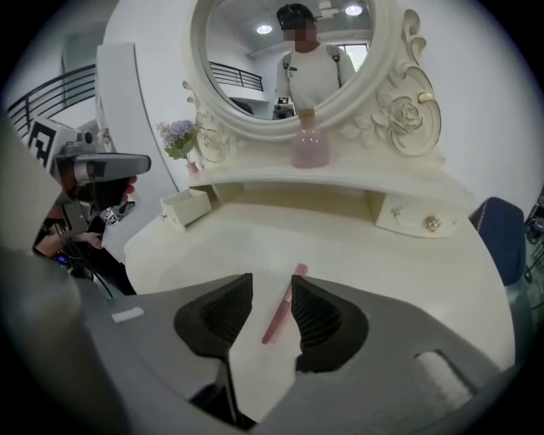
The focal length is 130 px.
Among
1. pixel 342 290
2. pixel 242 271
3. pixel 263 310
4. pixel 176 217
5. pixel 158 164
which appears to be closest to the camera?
pixel 342 290

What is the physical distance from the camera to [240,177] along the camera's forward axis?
267mm

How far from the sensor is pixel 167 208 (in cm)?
27.8

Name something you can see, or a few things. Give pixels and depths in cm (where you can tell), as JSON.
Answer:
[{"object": "knob", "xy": [433, 224]}, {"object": "oval mirror", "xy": [293, 59]}, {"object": "slim pink makeup pencil", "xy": [278, 317], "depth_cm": 12.5}, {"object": "small drawer", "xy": [189, 206], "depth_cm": 29.6}]

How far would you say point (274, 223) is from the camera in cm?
25.8

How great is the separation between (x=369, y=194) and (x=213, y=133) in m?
0.448

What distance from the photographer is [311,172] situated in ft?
0.700

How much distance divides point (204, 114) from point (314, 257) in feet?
1.566

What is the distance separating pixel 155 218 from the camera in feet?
1.360

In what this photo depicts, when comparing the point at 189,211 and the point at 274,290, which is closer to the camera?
the point at 274,290

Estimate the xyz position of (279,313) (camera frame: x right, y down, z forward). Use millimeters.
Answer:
(9, 115, 129)

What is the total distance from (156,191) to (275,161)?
2.717 feet

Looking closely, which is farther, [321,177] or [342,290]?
[321,177]

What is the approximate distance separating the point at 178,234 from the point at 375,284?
1.354 feet

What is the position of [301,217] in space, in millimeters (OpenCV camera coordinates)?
(60, 7, 256)

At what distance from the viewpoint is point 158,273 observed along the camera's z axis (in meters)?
0.201

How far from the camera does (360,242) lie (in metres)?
0.179

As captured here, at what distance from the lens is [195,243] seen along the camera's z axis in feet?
0.839
